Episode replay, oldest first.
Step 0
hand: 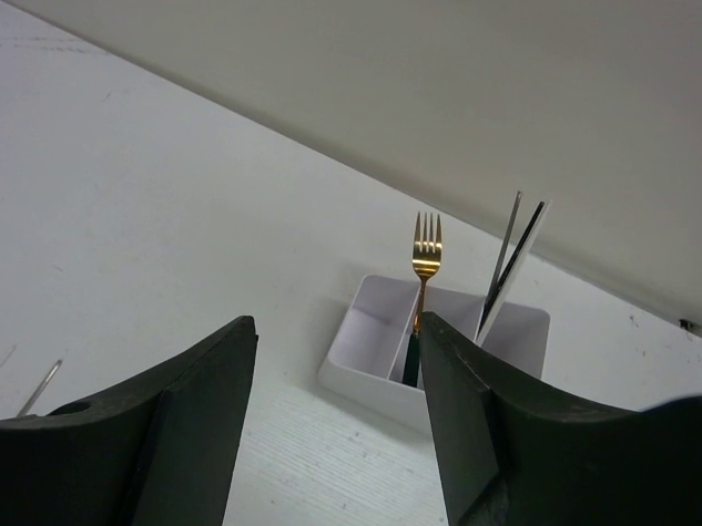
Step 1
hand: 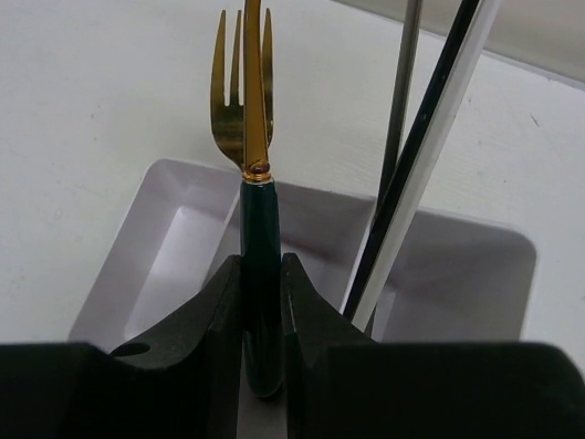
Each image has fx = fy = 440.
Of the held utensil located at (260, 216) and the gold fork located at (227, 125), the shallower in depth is the held utensil.
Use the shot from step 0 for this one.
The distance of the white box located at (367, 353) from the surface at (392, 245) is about fourteen centimetres.
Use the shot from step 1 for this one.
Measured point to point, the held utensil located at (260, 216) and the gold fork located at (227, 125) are five centimetres apart.
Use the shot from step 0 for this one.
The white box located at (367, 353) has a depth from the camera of forty-three centimetres.
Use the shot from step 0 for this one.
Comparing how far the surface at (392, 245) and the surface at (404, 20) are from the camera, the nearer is the surface at (404, 20).
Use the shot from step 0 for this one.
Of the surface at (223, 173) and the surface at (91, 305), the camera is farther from the surface at (223, 173).
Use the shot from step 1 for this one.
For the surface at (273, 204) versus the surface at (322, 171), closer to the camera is the surface at (273, 204).
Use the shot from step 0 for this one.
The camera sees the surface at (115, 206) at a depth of forty-five centimetres.
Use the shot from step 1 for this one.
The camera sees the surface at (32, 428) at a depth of three centimetres.
